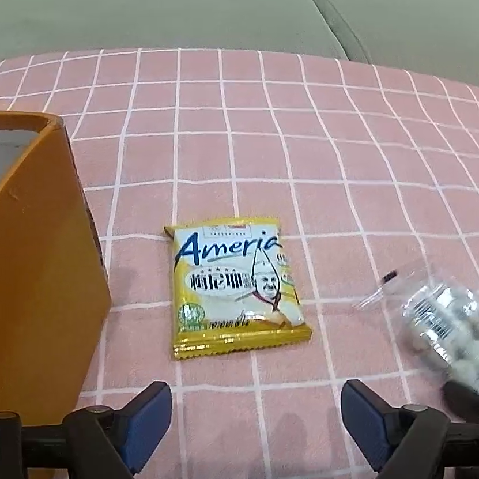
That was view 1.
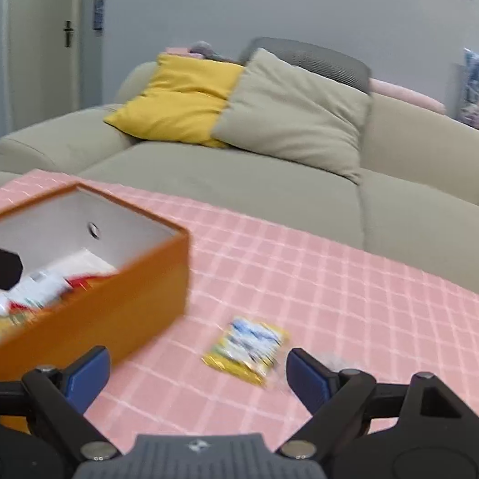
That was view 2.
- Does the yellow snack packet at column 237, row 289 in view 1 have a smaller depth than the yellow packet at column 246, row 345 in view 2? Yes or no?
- yes
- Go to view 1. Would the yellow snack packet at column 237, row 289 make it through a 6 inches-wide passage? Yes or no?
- yes
